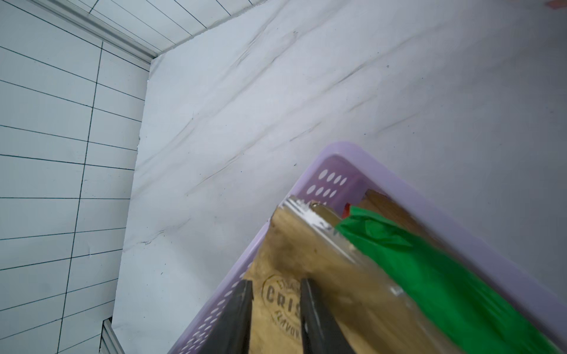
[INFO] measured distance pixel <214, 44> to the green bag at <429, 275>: 444 millimetres
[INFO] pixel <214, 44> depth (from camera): 379 millimetres
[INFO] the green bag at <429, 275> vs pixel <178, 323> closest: the green bag at <429, 275>
